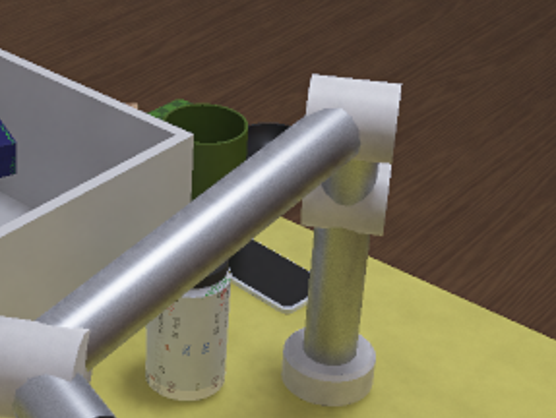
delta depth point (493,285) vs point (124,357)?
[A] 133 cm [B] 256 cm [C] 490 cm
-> [A]
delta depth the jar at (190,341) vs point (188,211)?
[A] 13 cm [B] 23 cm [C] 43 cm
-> [B]
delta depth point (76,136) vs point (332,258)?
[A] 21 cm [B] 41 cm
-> [A]
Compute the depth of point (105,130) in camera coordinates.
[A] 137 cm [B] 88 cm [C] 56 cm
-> [A]
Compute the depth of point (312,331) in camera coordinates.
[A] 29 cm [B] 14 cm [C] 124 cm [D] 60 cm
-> [C]
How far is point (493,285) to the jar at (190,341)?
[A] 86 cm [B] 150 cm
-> [B]
